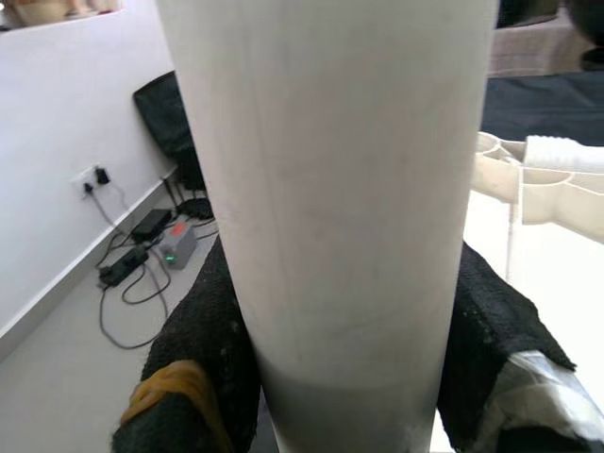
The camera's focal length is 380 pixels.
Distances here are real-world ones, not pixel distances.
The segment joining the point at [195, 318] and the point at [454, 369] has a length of 44 mm.
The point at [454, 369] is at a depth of 64 mm.
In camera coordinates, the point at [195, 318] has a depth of 61 mm.
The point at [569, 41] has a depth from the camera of 908 mm.
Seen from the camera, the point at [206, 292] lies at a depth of 66 mm.
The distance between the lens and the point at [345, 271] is 52 mm.
